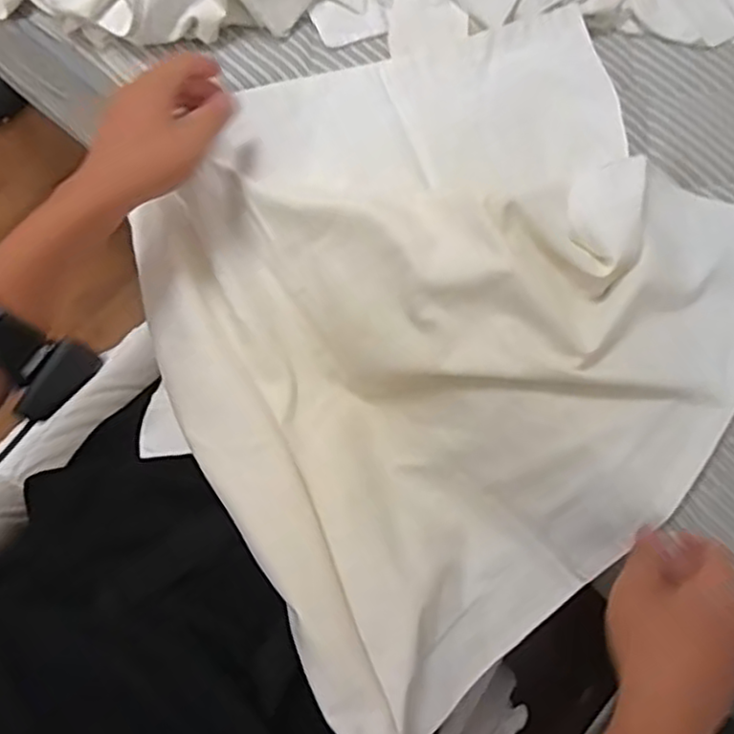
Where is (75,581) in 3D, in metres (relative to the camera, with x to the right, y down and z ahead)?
(-0.204, 0.151, 0.474)

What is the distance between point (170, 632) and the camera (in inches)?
18.60

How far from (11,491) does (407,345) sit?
0.377 meters

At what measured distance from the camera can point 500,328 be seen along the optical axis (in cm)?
53.0

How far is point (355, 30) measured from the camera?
65.0cm

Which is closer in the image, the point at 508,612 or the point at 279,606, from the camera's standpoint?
the point at 279,606

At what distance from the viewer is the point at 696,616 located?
0.415m

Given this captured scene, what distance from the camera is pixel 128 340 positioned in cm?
70.3

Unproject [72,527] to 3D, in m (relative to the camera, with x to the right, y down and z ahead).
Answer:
(-0.216, 0.119, 0.499)

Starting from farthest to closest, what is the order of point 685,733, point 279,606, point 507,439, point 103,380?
point 103,380 > point 507,439 > point 279,606 > point 685,733

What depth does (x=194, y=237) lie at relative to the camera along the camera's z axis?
0.597 metres

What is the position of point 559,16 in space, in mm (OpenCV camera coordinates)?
(177, -321, 629)

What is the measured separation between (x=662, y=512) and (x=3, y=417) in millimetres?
497

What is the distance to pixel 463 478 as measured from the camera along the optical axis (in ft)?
1.907

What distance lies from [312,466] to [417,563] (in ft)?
0.386

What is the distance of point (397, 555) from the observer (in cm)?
54.4

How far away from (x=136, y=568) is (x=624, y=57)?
2.078 feet

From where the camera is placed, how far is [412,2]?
2.122 ft

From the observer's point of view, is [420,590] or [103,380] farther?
[103,380]

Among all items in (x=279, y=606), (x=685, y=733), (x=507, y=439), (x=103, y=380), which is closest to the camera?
(x=685, y=733)

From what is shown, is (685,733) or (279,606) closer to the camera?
(685,733)

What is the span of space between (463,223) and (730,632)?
0.335 metres

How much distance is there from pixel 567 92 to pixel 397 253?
0.233m
